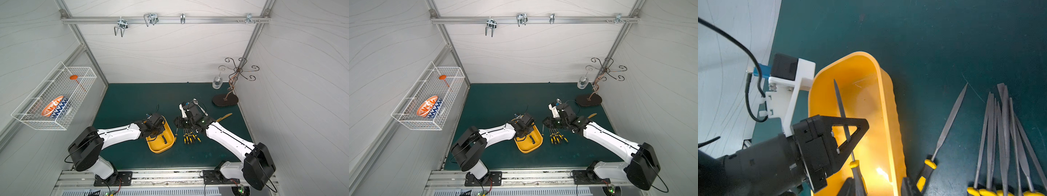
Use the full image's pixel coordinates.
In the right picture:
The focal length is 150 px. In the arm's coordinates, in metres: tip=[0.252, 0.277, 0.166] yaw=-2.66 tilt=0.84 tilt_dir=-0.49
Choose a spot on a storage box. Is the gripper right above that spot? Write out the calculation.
Storage box: pixel (884, 110)
Where the gripper would land: (926, 160)
Offset right in the picture: about -0.038 m
Offset up in the picture: about 0.064 m
Picture right, in the arm's axes = (cos(yaw), sin(yaw)) = (cos(-2.66), sin(-2.66)) = (-0.886, -0.463)
Picture up, in the arm's axes = (-sin(yaw), cos(yaw)) = (0.463, -0.886)
Move = offset right * picture right + offset up * picture up = -0.038 * (-0.886, -0.463) + 0.064 * (0.463, -0.886) = (0.063, -0.039) m
New position = tip + move = (0.252, 0.277) + (0.063, -0.039) = (0.315, 0.238) m
Distance to move = sqrt(0.063^2 + (-0.039)^2) = 0.074 m
Lined up (within 0.02 m)? 0.074 >= 0.02, so no
